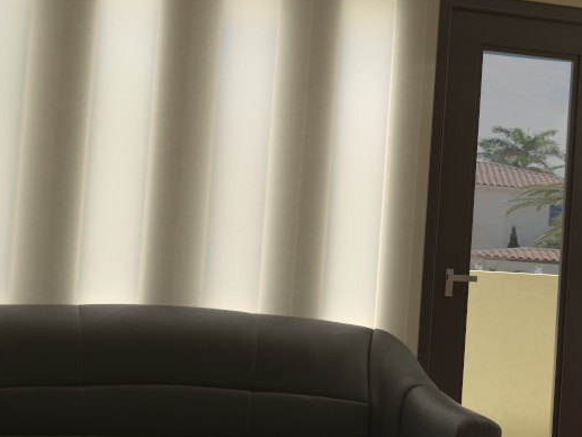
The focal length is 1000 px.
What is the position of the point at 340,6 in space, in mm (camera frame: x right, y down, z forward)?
(228, -979, 4582)

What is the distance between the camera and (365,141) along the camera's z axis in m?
4.62

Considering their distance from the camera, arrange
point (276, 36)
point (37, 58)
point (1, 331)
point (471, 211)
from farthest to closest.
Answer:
1. point (471, 211)
2. point (276, 36)
3. point (37, 58)
4. point (1, 331)

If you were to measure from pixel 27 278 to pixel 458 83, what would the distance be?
2.19 m

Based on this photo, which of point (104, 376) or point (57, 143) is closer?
point (104, 376)

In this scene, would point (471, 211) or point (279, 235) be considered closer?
point (279, 235)

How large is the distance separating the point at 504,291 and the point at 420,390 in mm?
990

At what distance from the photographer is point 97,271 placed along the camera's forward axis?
4311 millimetres

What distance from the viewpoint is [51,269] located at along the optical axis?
4.26 meters

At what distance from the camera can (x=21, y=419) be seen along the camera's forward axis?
12.5 feet

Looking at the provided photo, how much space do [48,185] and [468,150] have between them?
1974mm

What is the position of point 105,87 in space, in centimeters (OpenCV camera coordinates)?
(-81, -57, 431)

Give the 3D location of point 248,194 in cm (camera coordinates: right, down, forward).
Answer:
(-19, -11, 448)

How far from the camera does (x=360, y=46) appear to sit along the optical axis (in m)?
4.61

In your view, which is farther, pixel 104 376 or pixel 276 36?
pixel 276 36

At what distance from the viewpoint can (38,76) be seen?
4240 millimetres

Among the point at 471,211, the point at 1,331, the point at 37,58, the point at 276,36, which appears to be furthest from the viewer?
the point at 471,211

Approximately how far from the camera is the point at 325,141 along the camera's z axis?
457 centimetres

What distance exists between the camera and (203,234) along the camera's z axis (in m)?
4.43

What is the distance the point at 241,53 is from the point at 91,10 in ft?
2.24

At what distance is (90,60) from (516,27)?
2.06 metres

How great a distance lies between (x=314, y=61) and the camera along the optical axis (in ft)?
14.9

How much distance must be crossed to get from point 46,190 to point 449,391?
2097mm
